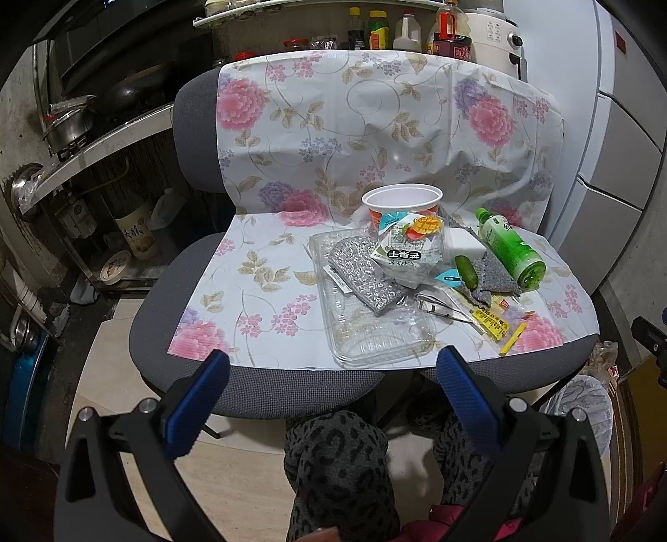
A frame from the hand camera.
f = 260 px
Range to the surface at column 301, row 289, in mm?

The surface at column 301, row 289 sits 381 mm from the camera.

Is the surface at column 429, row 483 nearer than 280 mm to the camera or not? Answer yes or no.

No.

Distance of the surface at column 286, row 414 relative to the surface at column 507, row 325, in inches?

The 3D distance between the surface at column 507, row 325 and the surface at column 286, row 414 comes to 12.3 in.

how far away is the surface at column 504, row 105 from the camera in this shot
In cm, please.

The estimated depth of the surface at column 504, row 105 from the camera is 34.2 cm.

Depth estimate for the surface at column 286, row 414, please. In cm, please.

The surface at column 286, row 414 appears at a camera distance of 26.9 cm.

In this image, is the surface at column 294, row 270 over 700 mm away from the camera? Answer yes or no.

No.

